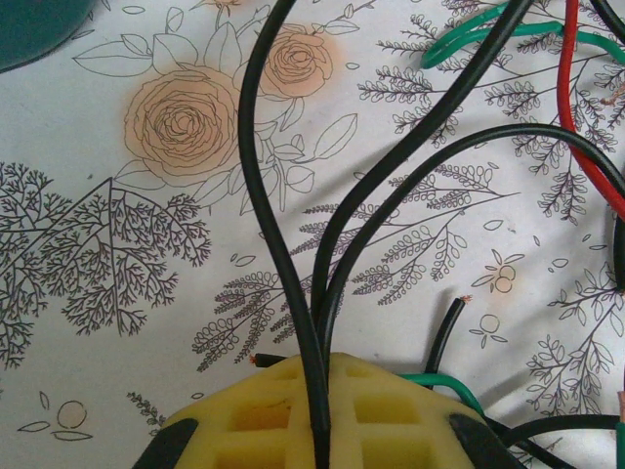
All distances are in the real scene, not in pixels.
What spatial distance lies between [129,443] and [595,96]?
184mm

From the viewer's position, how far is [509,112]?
0.13 m

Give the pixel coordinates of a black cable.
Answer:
(301, 313)

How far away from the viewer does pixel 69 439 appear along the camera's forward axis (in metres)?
0.10

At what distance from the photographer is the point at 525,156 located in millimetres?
125

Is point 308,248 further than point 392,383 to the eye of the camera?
Yes

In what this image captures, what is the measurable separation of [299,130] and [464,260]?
6.6cm

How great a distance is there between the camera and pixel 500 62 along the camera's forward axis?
13.4 cm

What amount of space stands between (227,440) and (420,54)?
0.429 feet

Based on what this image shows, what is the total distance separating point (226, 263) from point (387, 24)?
10.1cm

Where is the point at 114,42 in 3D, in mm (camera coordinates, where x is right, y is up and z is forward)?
(-68, 65, 128)

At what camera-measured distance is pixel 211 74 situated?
12.7 cm

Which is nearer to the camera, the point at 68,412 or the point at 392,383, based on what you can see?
the point at 392,383

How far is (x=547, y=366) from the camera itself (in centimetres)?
11.0

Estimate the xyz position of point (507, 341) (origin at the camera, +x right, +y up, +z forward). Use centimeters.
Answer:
(5.6, -3.1, 11.1)

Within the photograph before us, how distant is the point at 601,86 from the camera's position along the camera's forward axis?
13.3cm

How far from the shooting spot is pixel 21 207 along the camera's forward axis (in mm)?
114

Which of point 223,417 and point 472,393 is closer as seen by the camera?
point 223,417
